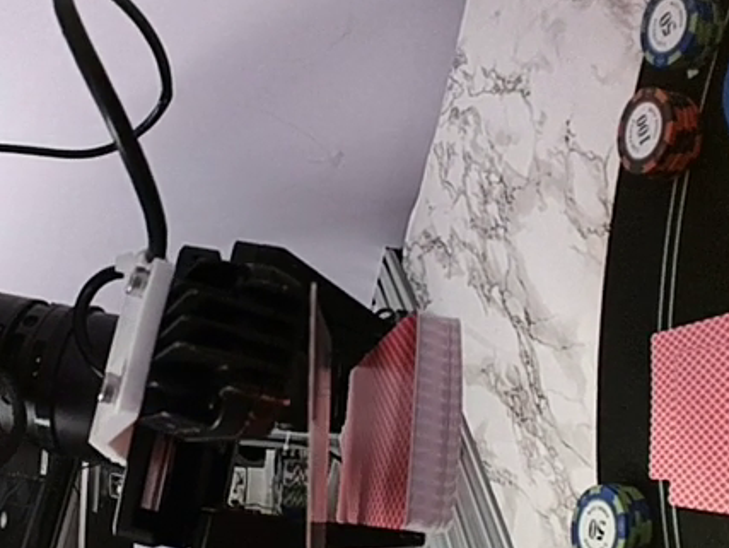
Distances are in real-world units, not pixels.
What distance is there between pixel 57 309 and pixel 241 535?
0.336 ft

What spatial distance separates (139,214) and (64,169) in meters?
0.106

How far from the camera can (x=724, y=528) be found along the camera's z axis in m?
0.177

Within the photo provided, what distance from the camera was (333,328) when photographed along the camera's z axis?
0.651ft

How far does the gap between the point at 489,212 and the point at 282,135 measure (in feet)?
0.946

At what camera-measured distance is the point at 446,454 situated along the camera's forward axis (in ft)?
0.515

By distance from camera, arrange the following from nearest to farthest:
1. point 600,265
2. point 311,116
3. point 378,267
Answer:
point 600,265 → point 311,116 → point 378,267

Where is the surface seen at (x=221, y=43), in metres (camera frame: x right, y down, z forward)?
(-0.145, -0.243, 0.571)

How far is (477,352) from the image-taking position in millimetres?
429

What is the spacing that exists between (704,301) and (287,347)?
18.5 centimetres

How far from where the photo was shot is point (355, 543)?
6.94 inches

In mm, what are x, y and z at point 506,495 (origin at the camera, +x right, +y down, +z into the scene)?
(92, 138, 347)

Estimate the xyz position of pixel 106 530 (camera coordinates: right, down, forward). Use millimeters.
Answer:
(-455, 456, 908)

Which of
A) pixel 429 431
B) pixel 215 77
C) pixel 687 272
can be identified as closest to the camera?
pixel 429 431

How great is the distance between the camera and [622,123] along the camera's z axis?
0.254 meters

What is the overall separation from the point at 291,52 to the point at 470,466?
17.34 inches

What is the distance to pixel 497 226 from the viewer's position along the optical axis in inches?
16.59

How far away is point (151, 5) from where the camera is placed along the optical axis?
53.7 centimetres

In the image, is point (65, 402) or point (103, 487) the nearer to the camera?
point (65, 402)

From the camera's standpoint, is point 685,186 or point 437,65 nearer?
point 685,186

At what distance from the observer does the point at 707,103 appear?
0.218 m

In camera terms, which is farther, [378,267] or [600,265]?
[378,267]

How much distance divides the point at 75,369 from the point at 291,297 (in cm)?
10.3
